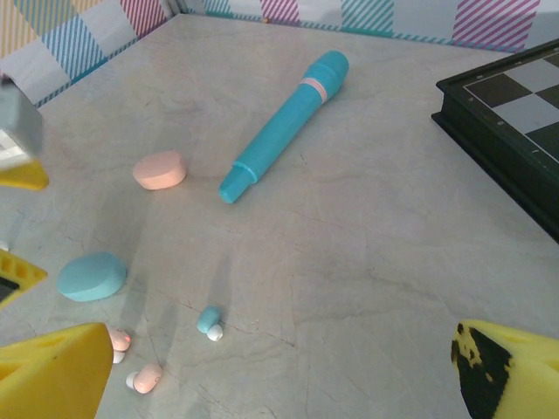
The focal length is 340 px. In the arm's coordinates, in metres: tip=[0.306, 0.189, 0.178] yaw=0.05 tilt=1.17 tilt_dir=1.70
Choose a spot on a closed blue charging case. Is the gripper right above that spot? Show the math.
Closed blue charging case: pixel (92, 276)
Spot straight below the gripper: below the picture
Gap right in the picture: about -0.200 m
Gap up in the picture: about 0.122 m
Picture right, in the arm's axes = (cos(yaw), sin(yaw)) = (cos(0.05), sin(0.05)) = (0.999, 0.050)
Picture up, in the arm's axes = (-sin(yaw), cos(yaw)) = (-0.050, 0.999)
Move = gap right * picture right + gap up * picture up = -0.200 * (0.999, 0.050) + 0.122 * (-0.050, 0.999) = (-0.206, 0.112) m
Goal = tip + move = (0.306, 0.189) + (-0.206, 0.112) = (0.100, 0.301) m
Distance to move = sqrt((-0.206)^2 + 0.112^2) = 0.234 m
Lined up (within 0.02 m)? 0.234 >= 0.02, so no
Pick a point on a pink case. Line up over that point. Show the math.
Pink case: pixel (160, 169)
Spot straight below the gripper: below the picture
Gap right in the picture: about -0.160 m
Gap up in the picture: about 0.248 m
Picture right, in the arm's axes = (cos(yaw), sin(yaw)) = (cos(0.05), sin(0.05)) = (0.999, 0.050)
Picture up, in the arm's axes = (-sin(yaw), cos(yaw)) = (-0.050, 0.999)
Move = gap right * picture right + gap up * picture up = -0.160 * (0.999, 0.050) + 0.248 * (-0.050, 0.999) = (-0.172, 0.240) m
Goal = tip + move = (0.306, 0.189) + (-0.172, 0.240) = (0.134, 0.429) m
Distance to move = sqrt((-0.172)^2 + 0.240^2) = 0.295 m
Lined up already (within 0.02 m)? 0.295 >= 0.02, so no
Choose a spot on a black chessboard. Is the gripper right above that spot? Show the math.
Black chessboard: pixel (515, 105)
Spot straight below the gripper: below the picture
Gap right in the picture: about 0.192 m
Gap up in the picture: about 0.230 m
Picture right, in the arm's axes = (cos(yaw), sin(yaw)) = (cos(0.05), sin(0.05)) = (0.999, 0.050)
Picture up, in the arm's axes = (-sin(yaw), cos(yaw)) = (-0.050, 0.999)
Move = gap right * picture right + gap up * picture up = 0.192 * (0.999, 0.050) + 0.230 * (-0.050, 0.999) = (0.180, 0.239) m
Goal = tip + move = (0.306, 0.189) + (0.180, 0.239) = (0.486, 0.428) m
Distance to move = sqrt(0.180^2 + 0.239^2) = 0.299 m
Lined up (within 0.02 m)? 0.299 >= 0.02, so no
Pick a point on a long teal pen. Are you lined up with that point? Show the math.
Long teal pen: pixel (284, 125)
Spot straight below the gripper: below the picture
Gap right in the picture: about -0.017 m
Gap up in the picture: about 0.278 m
Picture right, in the arm's axes = (cos(yaw), sin(yaw)) = (cos(0.05), sin(0.05)) = (0.999, 0.050)
Picture up, in the arm's axes = (-sin(yaw), cos(yaw)) = (-0.050, 0.999)
Move = gap right * picture right + gap up * picture up = -0.017 * (0.999, 0.050) + 0.278 * (-0.050, 0.999) = (-0.031, 0.277) m
Goal = tip + move = (0.306, 0.189) + (-0.031, 0.277) = (0.275, 0.466) m
Distance to move = sqrt((-0.031)^2 + 0.277^2) = 0.279 m
Lined up (within 0.02 m)? 0.279 >= 0.02, so no
